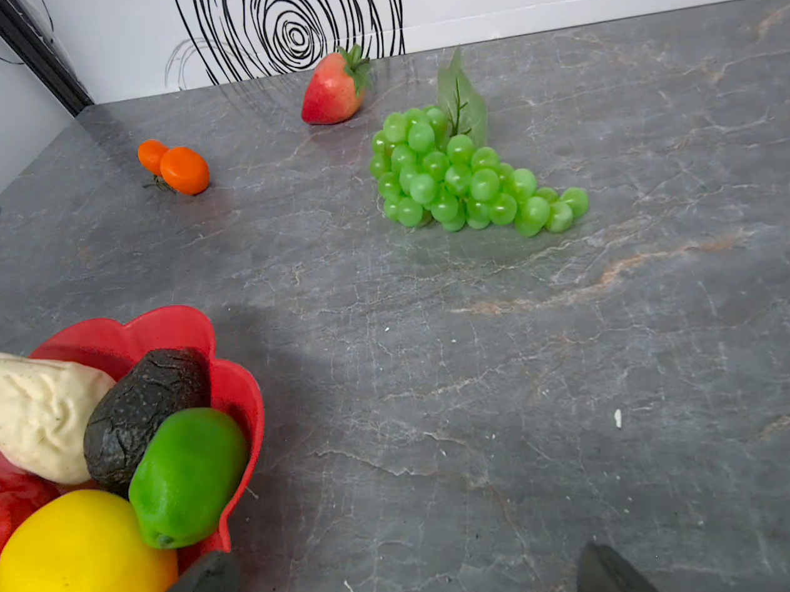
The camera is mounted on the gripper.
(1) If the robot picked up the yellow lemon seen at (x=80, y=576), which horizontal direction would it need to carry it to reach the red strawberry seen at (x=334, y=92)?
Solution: right
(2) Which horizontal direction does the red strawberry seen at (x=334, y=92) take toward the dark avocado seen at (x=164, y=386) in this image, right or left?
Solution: left
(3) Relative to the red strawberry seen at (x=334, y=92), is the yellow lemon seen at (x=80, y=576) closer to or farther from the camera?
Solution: closer
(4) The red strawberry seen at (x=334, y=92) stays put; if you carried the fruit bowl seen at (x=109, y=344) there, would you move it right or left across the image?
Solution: right
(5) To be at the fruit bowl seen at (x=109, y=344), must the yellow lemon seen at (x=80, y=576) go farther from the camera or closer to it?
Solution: farther
